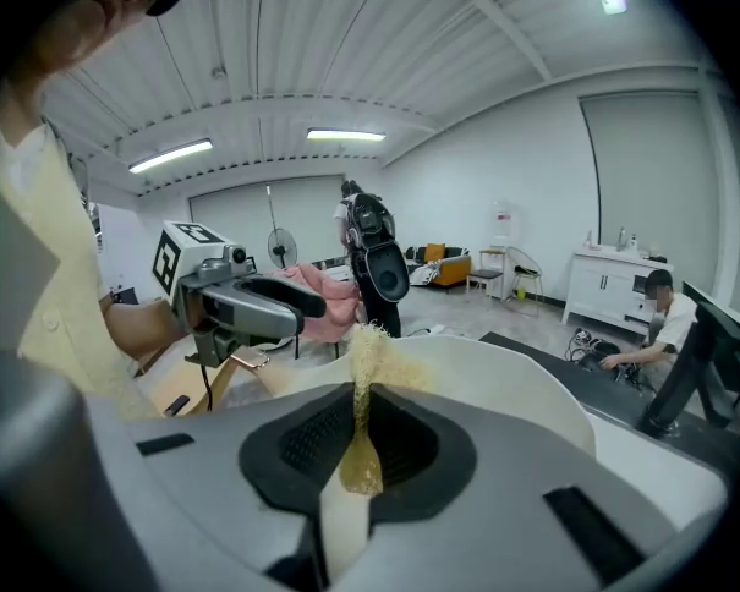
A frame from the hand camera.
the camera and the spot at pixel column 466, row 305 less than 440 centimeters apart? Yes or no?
yes
